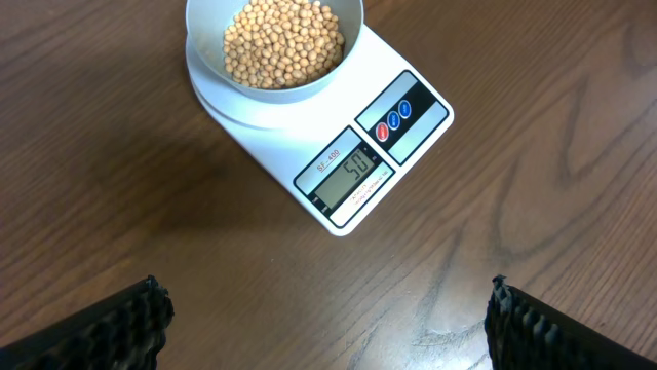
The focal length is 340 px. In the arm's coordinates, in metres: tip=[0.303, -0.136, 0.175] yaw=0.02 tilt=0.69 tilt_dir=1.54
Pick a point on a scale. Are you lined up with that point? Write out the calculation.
Scale: pixel (339, 143)
Spot straight below the gripper: (321, 277)
Error right in the picture ≈ 0.013 m
Error up in the picture ≈ 0.107 m
Picture right, in the arm's axes = (cos(yaw), sin(yaw)) = (cos(0.02), sin(0.02)) = (1.000, 0.020)
Picture up, in the arm's axes = (-sin(yaw), cos(yaw)) = (-0.020, 1.000)
Move = error right · picture right + error up · picture up = 0.013 · (1.000, 0.020) + 0.107 · (-0.020, 1.000) = (0.011, 0.107) m
New position = tip + move = (0.303, -0.136) + (0.011, 0.107) = (0.314, -0.029) m
Distance to move = √(0.011² + 0.107²) = 0.108 m
Lined up (within 0.02 m)? 0.108 ≥ 0.02, so no
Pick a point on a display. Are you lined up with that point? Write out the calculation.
Display: pixel (350, 174)
Spot straight below the gripper: (321, 277)
Error right in the picture ≈ 0.023 m
Error up in the picture ≈ 0.082 m
Picture right, in the arm's axes = (cos(yaw), sin(yaw)) = (cos(0.02), sin(0.02)) = (1.000, 0.020)
Picture up, in the arm's axes = (-sin(yaw), cos(yaw)) = (-0.020, 1.000)
Move = error right · picture right + error up · picture up = 0.023 · (1.000, 0.020) + 0.082 · (-0.020, 1.000) = (0.021, 0.082) m
New position = tip + move = (0.303, -0.136) + (0.021, 0.082) = (0.324, -0.054) m
Distance to move = √(0.021² + 0.082²) = 0.085 m
Lined up (within 0.02 m)? 0.085 ≥ 0.02, so no
